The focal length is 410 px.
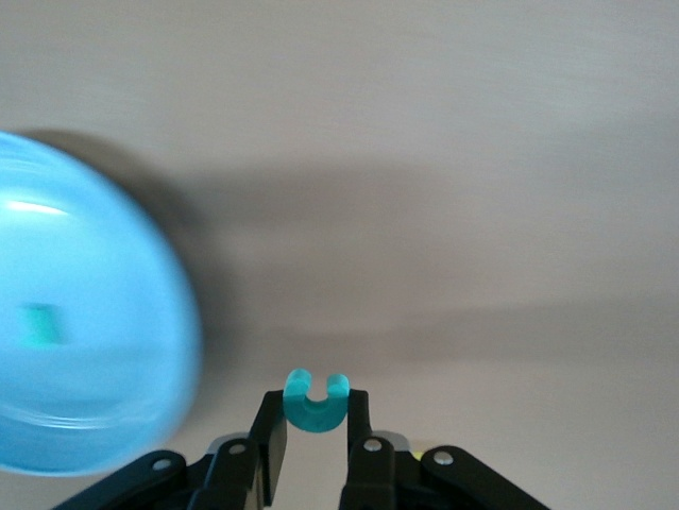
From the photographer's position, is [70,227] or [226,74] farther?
[70,227]

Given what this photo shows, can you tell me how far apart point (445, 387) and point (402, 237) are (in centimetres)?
9.0

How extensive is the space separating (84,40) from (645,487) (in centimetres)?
38.5

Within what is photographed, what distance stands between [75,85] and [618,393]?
1.066ft

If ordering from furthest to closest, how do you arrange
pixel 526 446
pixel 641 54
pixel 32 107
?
pixel 526 446 > pixel 32 107 > pixel 641 54

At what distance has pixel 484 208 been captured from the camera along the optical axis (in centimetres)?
20.2

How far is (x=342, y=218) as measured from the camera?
209 millimetres

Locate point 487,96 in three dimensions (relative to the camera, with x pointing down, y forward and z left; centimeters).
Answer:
(-7.3, 18.8, -6.8)

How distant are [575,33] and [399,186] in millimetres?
100

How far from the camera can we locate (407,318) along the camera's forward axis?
0.221m

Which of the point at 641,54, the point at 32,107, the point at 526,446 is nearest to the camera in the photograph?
the point at 641,54

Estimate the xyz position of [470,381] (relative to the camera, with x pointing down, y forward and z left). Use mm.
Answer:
(71, 228, -73)

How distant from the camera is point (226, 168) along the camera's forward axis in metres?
0.207

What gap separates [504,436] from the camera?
0.772 feet

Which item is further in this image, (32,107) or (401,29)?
(32,107)

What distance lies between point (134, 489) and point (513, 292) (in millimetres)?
184

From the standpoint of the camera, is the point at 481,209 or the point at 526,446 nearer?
the point at 481,209

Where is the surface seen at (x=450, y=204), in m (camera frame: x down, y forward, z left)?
(-0.025, 0.203, -0.054)

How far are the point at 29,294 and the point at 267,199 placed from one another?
149 millimetres

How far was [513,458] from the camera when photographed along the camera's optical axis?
239 millimetres

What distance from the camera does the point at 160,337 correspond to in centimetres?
22.9

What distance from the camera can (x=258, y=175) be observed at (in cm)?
20.7

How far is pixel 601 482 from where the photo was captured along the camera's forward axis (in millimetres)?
238
